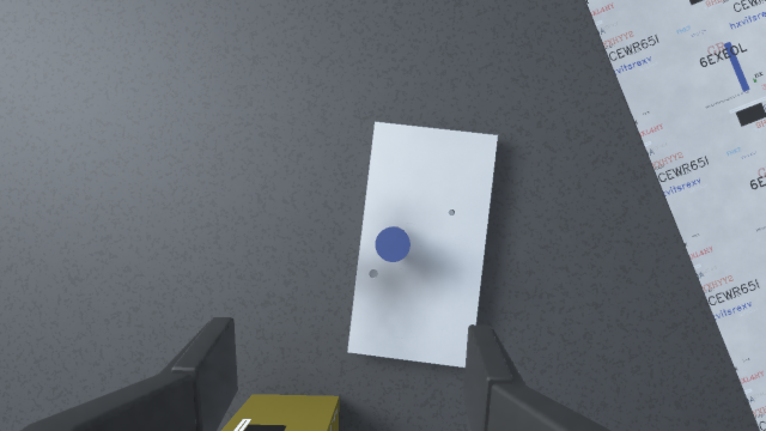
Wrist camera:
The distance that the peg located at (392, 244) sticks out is 4.0cm.
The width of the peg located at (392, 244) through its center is 2.0cm.
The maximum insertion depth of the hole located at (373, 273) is 0.3cm.
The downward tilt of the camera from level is 88 degrees.
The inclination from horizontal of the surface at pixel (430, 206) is 0 degrees.
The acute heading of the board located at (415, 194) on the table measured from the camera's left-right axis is 83 degrees.
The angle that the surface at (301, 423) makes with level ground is 90 degrees.
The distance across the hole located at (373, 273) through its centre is 0.6cm.
